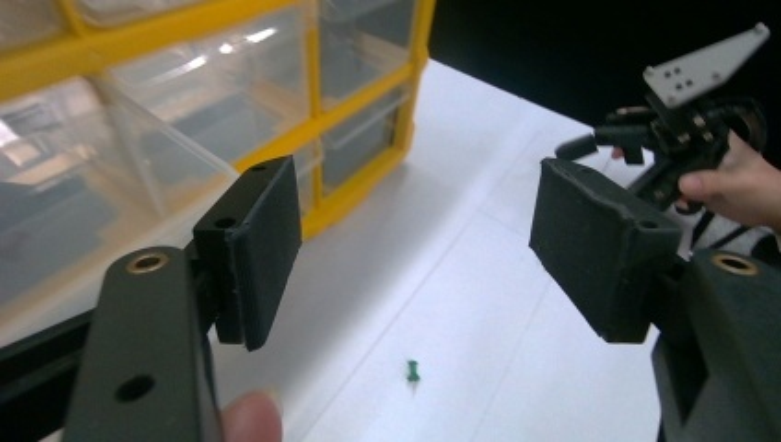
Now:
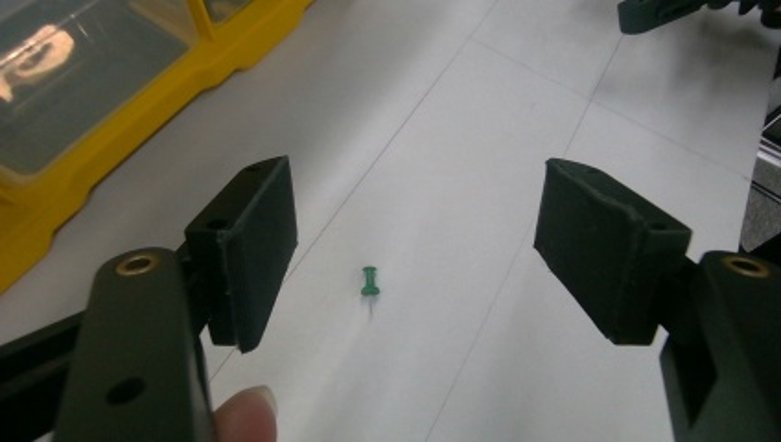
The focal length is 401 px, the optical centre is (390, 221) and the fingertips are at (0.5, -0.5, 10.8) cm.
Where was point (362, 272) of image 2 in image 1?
[408, 365]
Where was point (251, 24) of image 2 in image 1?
[342, 199]
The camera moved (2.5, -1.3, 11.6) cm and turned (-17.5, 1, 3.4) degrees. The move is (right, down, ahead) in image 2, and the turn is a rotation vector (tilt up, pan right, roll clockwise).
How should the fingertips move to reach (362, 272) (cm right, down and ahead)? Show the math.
In image 1: (408, 365)
Lens distortion: small
With the camera's turn undone = (408, 365) rotated by (17.5, -1, -3.4) degrees = (405, 236)
Shift in x = 405 - 362 = 43 px
Pixels from centre = 405 - 390 = 15 px
Depth = (focal length * move right - pixels from centre * move ahead) / shift = (401 * 2.5 - 15 * 11.6) / 43 = (1002.5 - 174) / 43 = 828.5 / 43 = 19.3 cm
Right of the camera = (x - centre x) * depth / focal length = (362 - 390) * 19.3 / 401 = -1.3 cm
Down from the camera = (y - centre y) * depth / focal length = (272 - 221) * 19.3 / 401 = 2.5 cm
From the fingertips = (right, down, depth) - fingertips = (-1.3, 2.5, 19.3) - (0.5, -0.5, 10.8) = (-1.8, 3.0, 8.5) cm
Would closing now pinch that exact spot? no
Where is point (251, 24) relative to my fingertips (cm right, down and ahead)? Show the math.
In image 1: (342, 199)
Lens distortion: small
With the camera's turn undone = (342, 199) rotated by (17.5, -1, -3.4) degrees = (326, 73)
Shift in x = 326 - 251 = 75 px
Pixels from centre = 326 - 390 = -64 px
Depth = (focal length * move right - pixels from centre * move ahead) / shift = (401 * 2.5 - (-64) * 11.6) / 75 = (1002.5 - (-742.4)) / 75 = 1744.9 / 75 = 23.3 cm
Right of the camera = (x - centre x) * depth / focal length = (251 - 390) * 23.3 / 401 = -8.1 cm
Down from the camera = (y - centre y) * depth / focal length = (24 - 221) * 23.3 / 401 = -11.4 cm
From the fingertips = (right, down, depth) - fingertips = (-8.1, -11.4, 23.3) - (0.5, -0.5, 10.8) = (-8.6, -10.9, 12.5) cm
Would closing now pinch that exact spot? no
